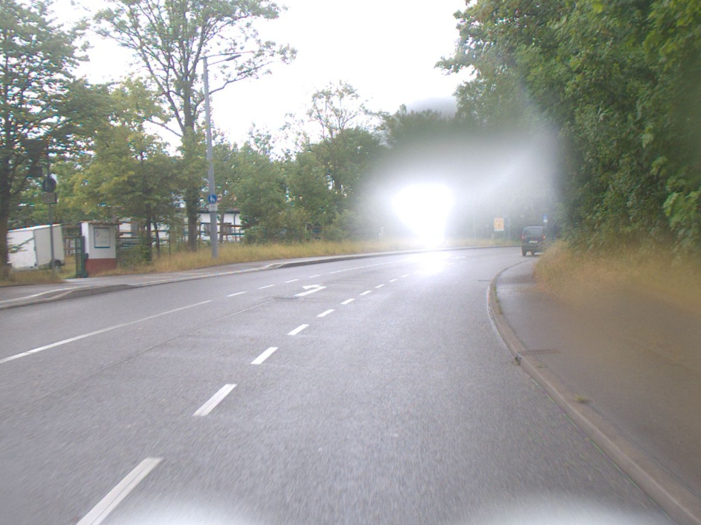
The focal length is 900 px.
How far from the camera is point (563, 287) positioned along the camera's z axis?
19016 mm

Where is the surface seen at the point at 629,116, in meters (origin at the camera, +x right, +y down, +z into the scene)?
(4.50, -2.25, 14.39)

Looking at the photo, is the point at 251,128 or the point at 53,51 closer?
the point at 53,51

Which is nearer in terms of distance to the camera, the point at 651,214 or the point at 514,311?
the point at 651,214

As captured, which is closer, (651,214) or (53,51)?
(651,214)

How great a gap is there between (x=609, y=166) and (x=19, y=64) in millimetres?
15639

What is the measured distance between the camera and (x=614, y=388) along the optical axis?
8178mm

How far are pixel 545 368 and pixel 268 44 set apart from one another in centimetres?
3671

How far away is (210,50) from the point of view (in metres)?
43.2

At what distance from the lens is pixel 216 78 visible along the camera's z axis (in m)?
45.3

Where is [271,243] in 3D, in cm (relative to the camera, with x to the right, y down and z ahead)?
(-467, -108, 5315)

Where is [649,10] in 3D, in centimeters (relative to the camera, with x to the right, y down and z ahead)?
(429, -344, 1271)

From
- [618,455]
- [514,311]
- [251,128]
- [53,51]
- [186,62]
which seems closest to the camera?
[618,455]

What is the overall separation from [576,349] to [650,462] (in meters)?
4.98

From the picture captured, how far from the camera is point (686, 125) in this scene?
14.6 meters

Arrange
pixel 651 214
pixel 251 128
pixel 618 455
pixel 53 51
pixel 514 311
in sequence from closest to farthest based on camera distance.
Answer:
pixel 618 455, pixel 651 214, pixel 514 311, pixel 53 51, pixel 251 128

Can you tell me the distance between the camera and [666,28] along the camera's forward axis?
1214cm

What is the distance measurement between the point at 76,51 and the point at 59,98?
1.77 m

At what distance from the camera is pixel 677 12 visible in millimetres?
10512

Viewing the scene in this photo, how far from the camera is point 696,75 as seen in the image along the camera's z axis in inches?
493

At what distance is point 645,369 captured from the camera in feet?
29.6

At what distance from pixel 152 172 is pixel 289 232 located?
26544 millimetres

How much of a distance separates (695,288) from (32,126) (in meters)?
19.4
